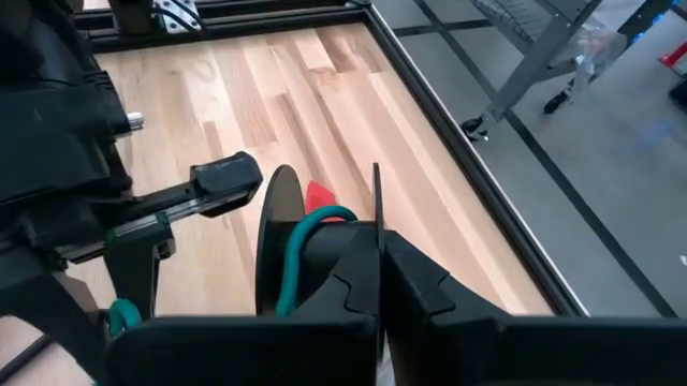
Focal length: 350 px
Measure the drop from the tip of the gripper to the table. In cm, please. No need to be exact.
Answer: The tips are 28 cm up.
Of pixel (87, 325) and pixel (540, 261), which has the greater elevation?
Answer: It's pixel (87, 325).
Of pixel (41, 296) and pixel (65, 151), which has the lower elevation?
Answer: Pixel (41, 296) is lower.
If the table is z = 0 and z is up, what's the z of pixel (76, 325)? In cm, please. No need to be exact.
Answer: Its height is 21 cm.
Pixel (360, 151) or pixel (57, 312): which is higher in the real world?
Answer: Pixel (57, 312) is higher.
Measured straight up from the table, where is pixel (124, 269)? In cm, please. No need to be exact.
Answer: Its height is 21 cm.
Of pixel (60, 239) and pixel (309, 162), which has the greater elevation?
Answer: It's pixel (60, 239).
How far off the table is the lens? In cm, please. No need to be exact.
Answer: It's 38 cm up.
